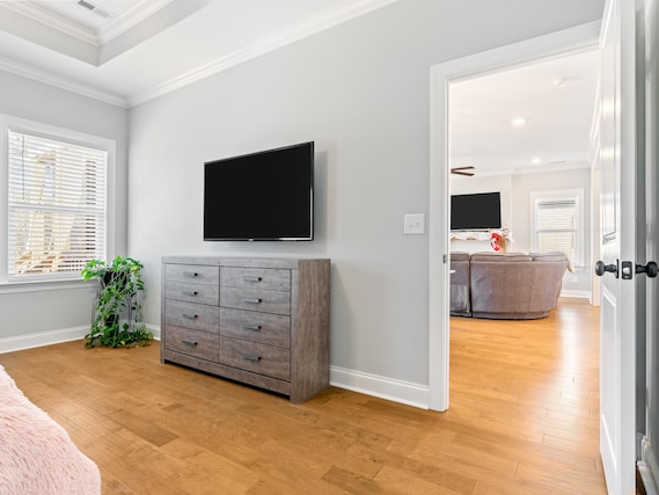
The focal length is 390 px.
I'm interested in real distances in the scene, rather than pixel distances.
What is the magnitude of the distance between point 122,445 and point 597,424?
2.42m

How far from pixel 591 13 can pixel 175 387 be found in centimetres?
317

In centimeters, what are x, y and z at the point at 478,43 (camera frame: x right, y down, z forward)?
(83, -114, 218)

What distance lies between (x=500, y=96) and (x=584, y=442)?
3535 mm

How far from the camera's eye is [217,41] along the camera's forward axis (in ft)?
10.1

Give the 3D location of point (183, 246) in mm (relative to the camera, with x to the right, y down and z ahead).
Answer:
(-1426, -11, 3722)

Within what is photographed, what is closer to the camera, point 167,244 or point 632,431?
point 632,431

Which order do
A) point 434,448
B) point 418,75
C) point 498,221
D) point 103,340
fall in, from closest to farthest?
point 434,448
point 418,75
point 103,340
point 498,221

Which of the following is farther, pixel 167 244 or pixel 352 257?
pixel 167 244

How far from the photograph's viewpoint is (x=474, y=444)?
187 centimetres

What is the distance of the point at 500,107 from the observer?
4.54m

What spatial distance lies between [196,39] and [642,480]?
12.4ft

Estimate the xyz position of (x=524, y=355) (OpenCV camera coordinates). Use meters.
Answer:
(1.70, 0.94, 3.41)

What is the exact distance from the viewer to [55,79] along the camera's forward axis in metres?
3.66

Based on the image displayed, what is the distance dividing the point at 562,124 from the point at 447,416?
4651 millimetres

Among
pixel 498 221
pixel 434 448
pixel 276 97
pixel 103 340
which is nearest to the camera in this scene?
pixel 434 448

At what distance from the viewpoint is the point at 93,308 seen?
4.01m

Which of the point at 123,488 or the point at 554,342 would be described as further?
the point at 554,342

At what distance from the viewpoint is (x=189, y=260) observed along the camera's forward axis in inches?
117

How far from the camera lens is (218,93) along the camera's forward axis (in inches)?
136

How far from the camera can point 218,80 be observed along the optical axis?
136 inches

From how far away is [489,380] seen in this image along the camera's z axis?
2757 mm

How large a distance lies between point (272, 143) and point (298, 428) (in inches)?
81.5
